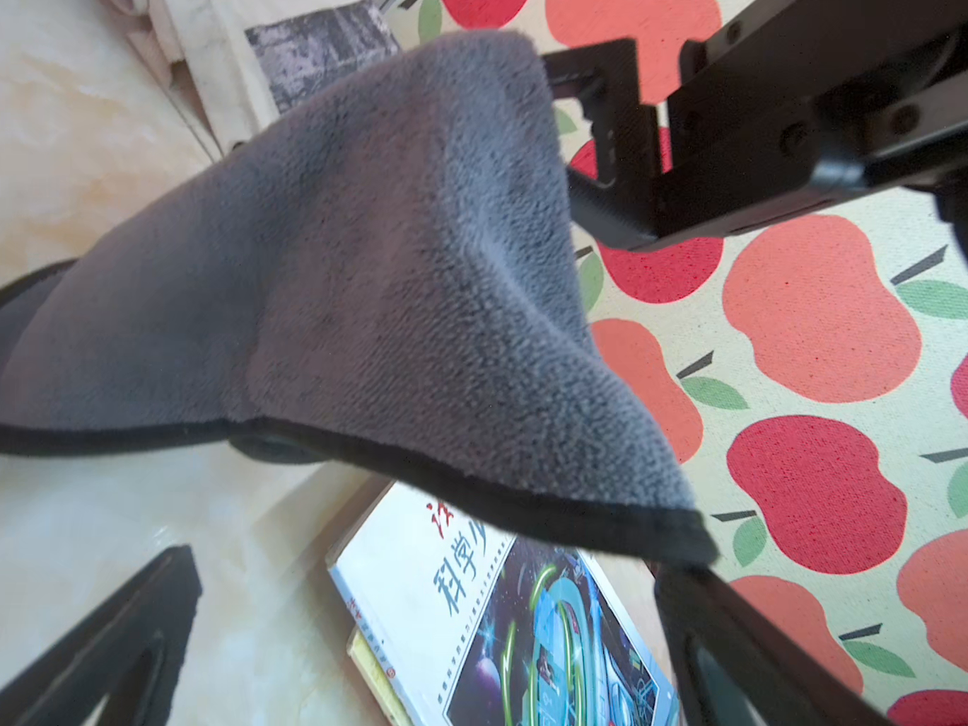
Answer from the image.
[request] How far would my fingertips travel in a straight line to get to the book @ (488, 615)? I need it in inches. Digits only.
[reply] 8.0
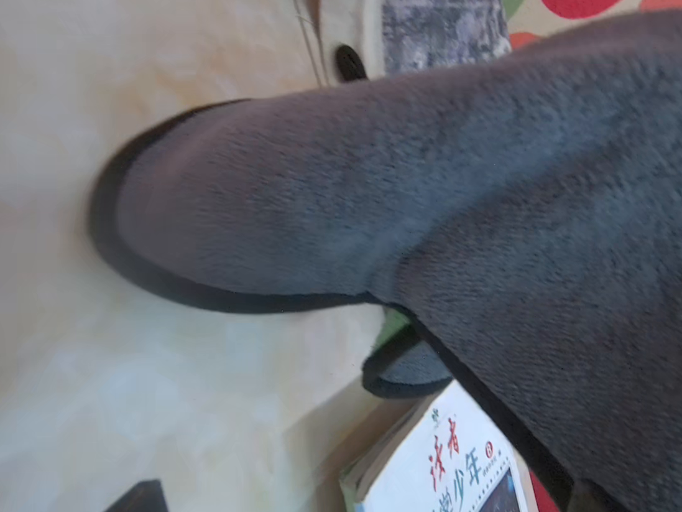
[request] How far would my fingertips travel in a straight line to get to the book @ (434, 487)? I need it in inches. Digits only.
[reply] 6.7
